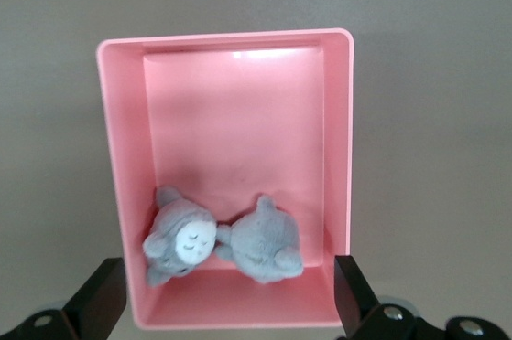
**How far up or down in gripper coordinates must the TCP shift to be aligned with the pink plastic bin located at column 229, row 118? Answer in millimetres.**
Up 47 millimetres.

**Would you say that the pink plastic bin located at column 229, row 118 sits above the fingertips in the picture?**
Yes.

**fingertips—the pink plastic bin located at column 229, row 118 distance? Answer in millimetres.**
Approx. 287 millimetres.

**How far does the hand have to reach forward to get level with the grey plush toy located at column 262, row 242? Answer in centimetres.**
Approx. 23.4 centimetres.

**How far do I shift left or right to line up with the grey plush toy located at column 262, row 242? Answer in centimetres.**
Right 2.4 centimetres.

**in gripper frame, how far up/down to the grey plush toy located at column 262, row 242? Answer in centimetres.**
Down 9.3 centimetres.

